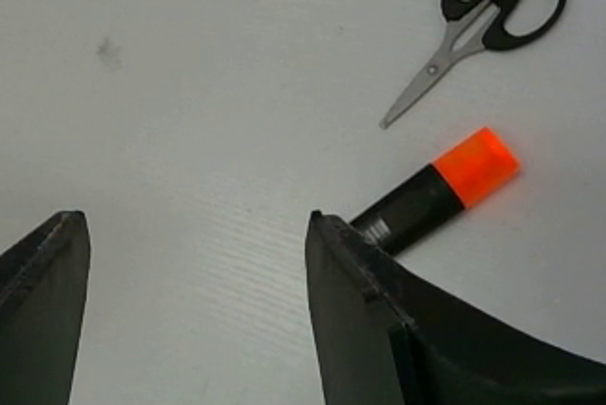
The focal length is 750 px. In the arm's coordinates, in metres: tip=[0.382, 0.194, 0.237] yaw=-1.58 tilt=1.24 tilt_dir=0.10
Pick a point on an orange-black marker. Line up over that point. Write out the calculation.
Orange-black marker: at (482, 164)
Spot straight below the gripper: (351, 335)
Offset right in the image ≈ 0.069 m
Offset up in the image ≈ 0.075 m
Image right, in the arm's axes = (cos(yaw), sin(yaw)) = (cos(-1.58), sin(-1.58)) = (-0.009, -1.000)
Image up, in the arm's axes = (-sin(yaw), cos(yaw)) = (1.000, -0.009)
Move = offset right × image right + offset up × image up = 0.069 × (-0.009, -1.000) + 0.075 × (1.000, -0.009) = (0.074, -0.070) m
New position = tip + move = (0.382, 0.194) + (0.074, -0.070) = (0.456, 0.124) m
Distance to move = √(0.074² + (-0.070)²) = 0.102 m
Lined up to begin with (within 0.02 m)? 0.102 ≥ 0.02, so no
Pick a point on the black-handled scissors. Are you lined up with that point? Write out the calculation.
Black-handled scissors: at (494, 4)
Spot straight below the gripper: (351, 335)
Offset right in the image ≈ 0.086 m
Offset up in the image ≈ 0.164 m
Image right, in the arm's axes = (cos(yaw), sin(yaw)) = (cos(-1.58), sin(-1.58)) = (-0.009, -1.000)
Image up, in the arm's axes = (-sin(yaw), cos(yaw)) = (1.000, -0.009)
Move = offset right × image right + offset up × image up = 0.086 × (-0.009, -1.000) + 0.164 × (1.000, -0.009) = (0.163, -0.087) m
New position = tip + move = (0.382, 0.194) + (0.163, -0.087) = (0.545, 0.107) m
Distance to move = √(0.163² + (-0.087)²) = 0.185 m
Lined up (within 0.02 m)? 0.185 ≥ 0.02, so no
